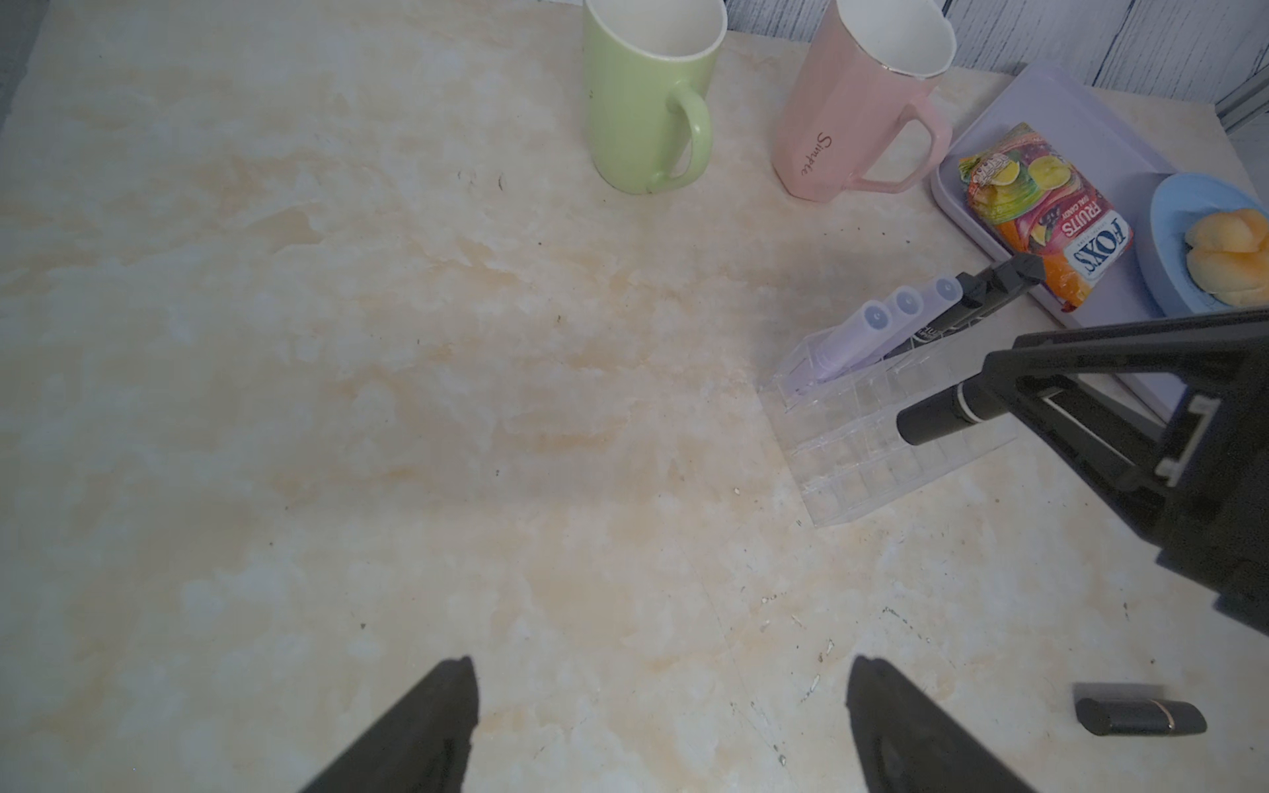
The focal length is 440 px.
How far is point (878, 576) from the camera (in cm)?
28.2
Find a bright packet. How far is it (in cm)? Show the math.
Pixel: (1051, 213)
Edges: (984, 150), (1103, 273)
Apparent size = sqrt((1103 - 984)**2 + (273 - 150)**2) = 171 px
True size ~ 13.3 cm
Depth = focal length * true size / apparent size = 440 * 13.3 / 171 = 34.2 cm
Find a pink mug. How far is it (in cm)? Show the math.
Pixel: (852, 103)
Edges: (789, 96), (935, 104)
Apparent size = sqrt((935 - 789)**2 + (104 - 96)**2) = 146 px
True size ~ 9.1 cm
Depth = focal length * true size / apparent size = 440 * 9.1 / 146 = 27.4 cm
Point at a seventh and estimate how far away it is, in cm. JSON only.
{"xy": [942, 414], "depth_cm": 20.8}
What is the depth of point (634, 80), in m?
0.247
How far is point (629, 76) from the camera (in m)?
0.246
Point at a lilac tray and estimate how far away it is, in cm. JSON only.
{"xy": [1085, 117], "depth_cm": 45.8}
